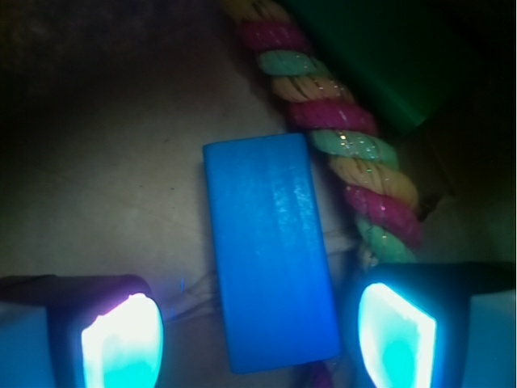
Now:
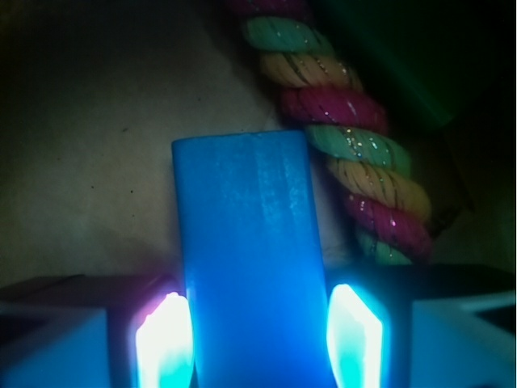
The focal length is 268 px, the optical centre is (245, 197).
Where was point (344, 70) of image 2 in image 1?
[336, 86]
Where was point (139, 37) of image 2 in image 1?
[174, 68]
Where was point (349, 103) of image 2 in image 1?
[340, 111]
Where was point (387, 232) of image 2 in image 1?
[378, 215]
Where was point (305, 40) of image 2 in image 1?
[305, 66]
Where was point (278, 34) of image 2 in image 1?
[283, 62]
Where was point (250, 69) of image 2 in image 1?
[263, 89]
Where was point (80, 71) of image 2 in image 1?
[129, 96]
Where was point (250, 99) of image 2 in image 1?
[264, 114]
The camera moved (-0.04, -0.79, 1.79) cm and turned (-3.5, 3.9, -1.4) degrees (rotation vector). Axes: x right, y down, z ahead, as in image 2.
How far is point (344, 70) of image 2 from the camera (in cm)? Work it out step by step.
In image 1: (336, 86)
Lens distortion: small
Corrected for the turn = (336, 86) rotated by (3.5, -3.9, 1.4) degrees = (321, 71)
Shift in x = 321 − 344 = -23 px
Pixels from centre = 321 − 245 = 76 px
Depth = (focal length × move right − pixels from centre × move ahead) ÷ shift = (268 × (-0.04) − 76 × 1.79) ÷ (-23) = (-10.72 − 136.04) ÷ (-23) = -146.76 ÷ (-23) = 6.4 cm
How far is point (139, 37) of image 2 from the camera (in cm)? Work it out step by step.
In image 1: (174, 68)
Lens distortion: too large to triangulate
Estimated depth ≈ 7.9 cm
